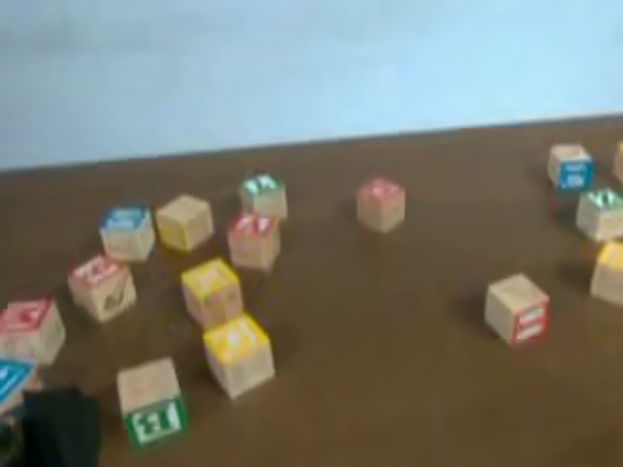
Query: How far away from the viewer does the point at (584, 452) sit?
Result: 326 millimetres
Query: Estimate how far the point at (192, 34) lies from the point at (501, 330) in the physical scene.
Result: 399 millimetres
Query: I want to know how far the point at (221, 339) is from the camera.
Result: 382 millimetres
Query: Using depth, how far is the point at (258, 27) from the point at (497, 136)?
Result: 276 millimetres
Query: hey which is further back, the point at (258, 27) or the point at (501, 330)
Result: the point at (258, 27)
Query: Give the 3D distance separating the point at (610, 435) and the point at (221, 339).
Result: 233 millimetres
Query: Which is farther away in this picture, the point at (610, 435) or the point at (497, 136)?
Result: the point at (497, 136)
